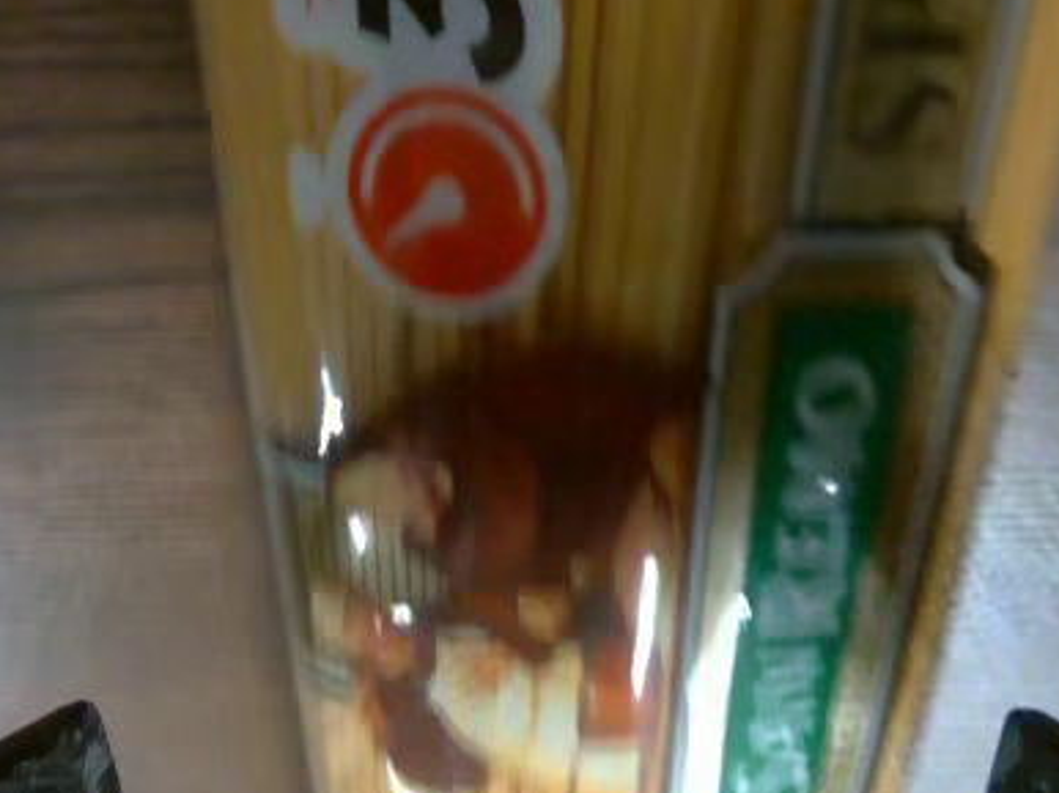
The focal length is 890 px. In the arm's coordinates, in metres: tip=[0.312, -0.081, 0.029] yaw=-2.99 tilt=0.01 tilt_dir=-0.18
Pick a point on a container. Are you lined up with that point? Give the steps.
Container: at (637, 168)
Going straight down, the gripper lands at: (553, 722)
Error right in the image ≈ 0.006 m
Error up in the image ≈ 0.060 m
Image right, in the arm's axes = (cos(yaw), sin(yaw)) = (cos(-2.99), sin(-2.99)) = (-0.989, -0.151)
Image up, in the arm's axes = (-sin(yaw), cos(yaw)) = (0.151, -0.989)
Move = error right × image right + error up × image up = 0.006 × (-0.989, -0.151) + 0.060 × (0.151, -0.989) = (0.003, -0.060) m
Goal = tip + move = (0.312, -0.081) + (0.003, -0.060) = (0.315, -0.141) m
Length of the move = √(0.003² + (-0.060)²) = 0.060 m
Lined up (within 0.02 m)? 0.060 ≥ 0.02, so no
